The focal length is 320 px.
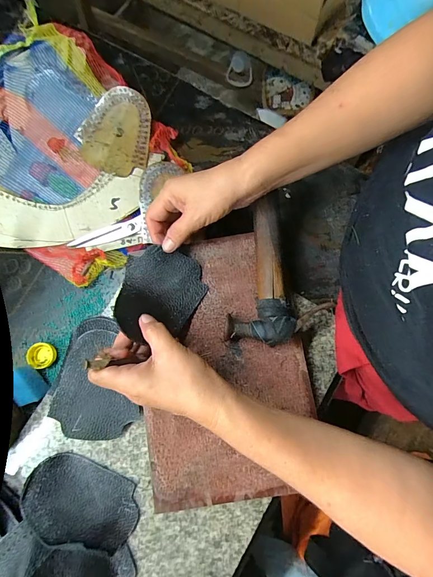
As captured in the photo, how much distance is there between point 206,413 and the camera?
0.27m

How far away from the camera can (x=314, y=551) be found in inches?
18.75

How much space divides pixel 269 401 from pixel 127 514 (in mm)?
192

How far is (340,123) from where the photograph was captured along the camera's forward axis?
0.946 ft

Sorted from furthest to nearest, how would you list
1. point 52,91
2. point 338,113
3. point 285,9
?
point 285,9
point 52,91
point 338,113

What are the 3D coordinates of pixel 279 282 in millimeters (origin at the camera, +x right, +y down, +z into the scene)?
(67, -7, 336)

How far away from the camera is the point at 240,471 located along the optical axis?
32.6 centimetres

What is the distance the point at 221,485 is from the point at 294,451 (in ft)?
0.38

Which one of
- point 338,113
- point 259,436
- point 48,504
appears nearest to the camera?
point 259,436

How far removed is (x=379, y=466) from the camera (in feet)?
0.82

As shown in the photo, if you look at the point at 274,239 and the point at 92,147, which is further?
the point at 92,147

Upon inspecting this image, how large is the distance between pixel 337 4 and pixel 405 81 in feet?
2.34

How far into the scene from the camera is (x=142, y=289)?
0.35 meters

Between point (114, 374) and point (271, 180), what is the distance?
235 millimetres

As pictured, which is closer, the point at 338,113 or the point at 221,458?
the point at 338,113

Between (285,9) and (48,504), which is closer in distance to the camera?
(48,504)

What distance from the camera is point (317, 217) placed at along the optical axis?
0.42 meters

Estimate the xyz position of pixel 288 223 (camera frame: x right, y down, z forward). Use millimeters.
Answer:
(94, -85, 414)

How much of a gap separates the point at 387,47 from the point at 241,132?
0.21 m

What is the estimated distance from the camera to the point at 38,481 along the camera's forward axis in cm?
33.3

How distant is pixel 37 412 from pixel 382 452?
1.165 ft

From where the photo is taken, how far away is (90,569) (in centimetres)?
31.1

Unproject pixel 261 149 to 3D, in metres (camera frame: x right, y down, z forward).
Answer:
(0.042, -0.130, 0.298)
